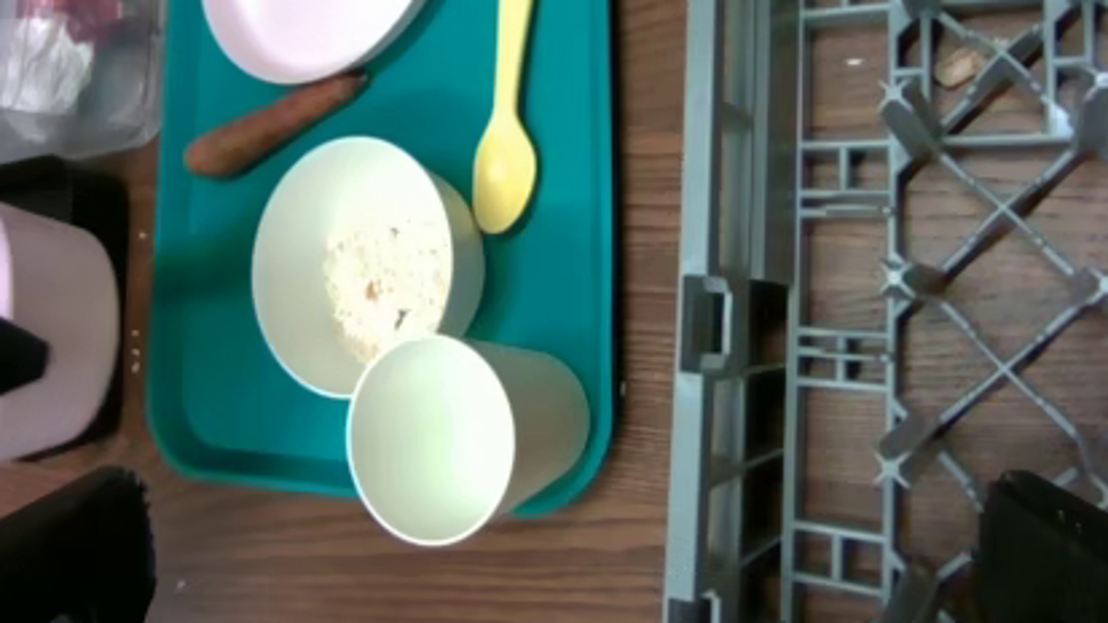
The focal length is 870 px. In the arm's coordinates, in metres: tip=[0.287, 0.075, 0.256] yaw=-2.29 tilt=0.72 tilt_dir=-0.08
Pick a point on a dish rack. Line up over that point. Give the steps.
Dish rack: at (1055, 202)
Where the gripper would land: (883, 376)
Offset right in the image ≈ 0.057 m
Offset up in the image ≈ 0.061 m
Image right, in the arm's axes = (cos(yaw), sin(yaw)) = (cos(-2.29), sin(-2.29)) = (-0.659, -0.752)
Image up, in the arm's axes = (-sin(yaw), cos(yaw)) = (0.752, -0.659)
Move = offset right · image right + offset up · image up = 0.057 · (-0.659, -0.752) + 0.061 · (0.752, -0.659) = (0.008, -0.083) m
Target = tip + move = (0.287, 0.075) + (0.008, -0.083) = (0.295, -0.008) m
Distance to move = √(0.008² + (-0.083)²) = 0.083 m
Lined up before the move (within 0.02 m)? 0.083 ≥ 0.02, so no
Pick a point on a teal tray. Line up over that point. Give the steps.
Teal tray: at (242, 430)
Where the gripper would land: (883, 376)
Offset right in the image ≈ -0.343 m
Offset up in the image ≈ -0.044 m
Image right, in the arm's axes = (cos(yaw), sin(yaw)) = (cos(-2.29), sin(-2.29)) = (-0.659, -0.752)
Image up, in the arm's axes = (-sin(yaw), cos(yaw)) = (0.752, -0.659)
Move = offset right · image right + offset up · image up = -0.343 · (-0.659, -0.752) + (-0.044) · (0.752, -0.659) = (0.193, 0.287) m
Target = tip + move = (0.287, 0.075) + (0.193, 0.287) = (0.480, 0.362) m
Distance to move = √(0.193² + 0.287²) = 0.346 m
Lined up before the move (within 0.02 m)? 0.346 ≥ 0.02, so no
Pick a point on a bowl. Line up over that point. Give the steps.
Bowl: at (368, 229)
Where the gripper would land: (883, 376)
Offset right in the image ≈ -0.241 m
Offset up in the image ≈ 0.063 m
Image right, in the arm's axes = (cos(yaw), sin(yaw)) = (cos(-2.29), sin(-2.29)) = (-0.659, -0.752)
Image up, in the arm's axes = (-sin(yaw), cos(yaw)) = (0.752, -0.659)
Move = offset right · image right + offset up · image up = -0.241 · (-0.659, -0.752) + 0.063 · (0.752, -0.659) = (0.206, 0.140) m
Target = tip + move = (0.287, 0.075) + (0.206, 0.140) = (0.493, 0.215) m
Distance to move = √(0.206² + 0.140²) = 0.249 m
Lined up before the move (within 0.02 m)? 0.249 ≥ 0.02, so no
